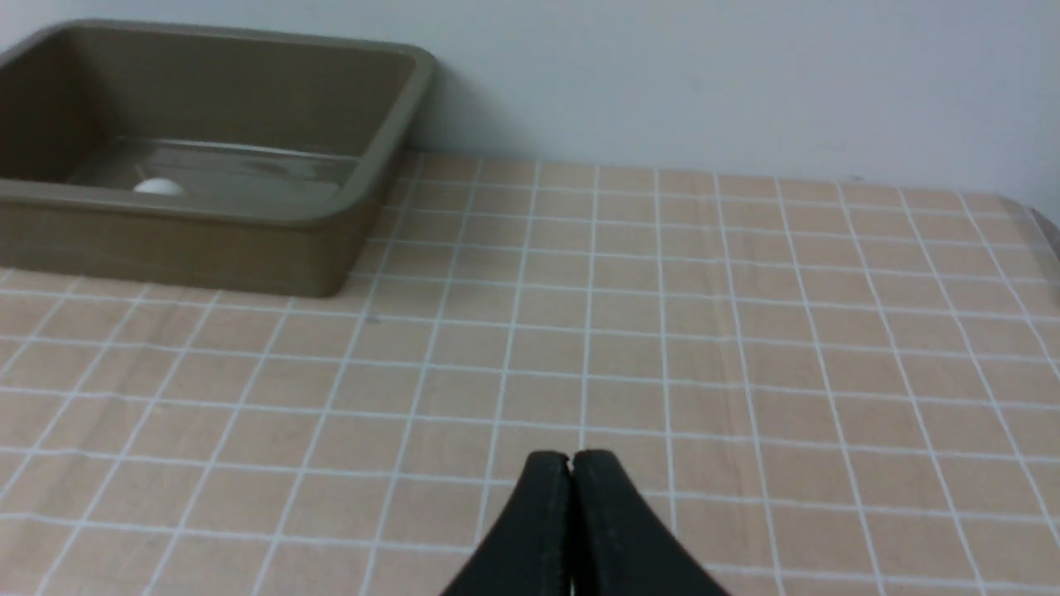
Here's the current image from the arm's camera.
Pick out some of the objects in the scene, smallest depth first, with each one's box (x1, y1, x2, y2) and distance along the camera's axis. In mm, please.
small white object: [133, 177, 186, 195]; 518 mm
brown open box: [0, 21, 436, 296]; 611 mm

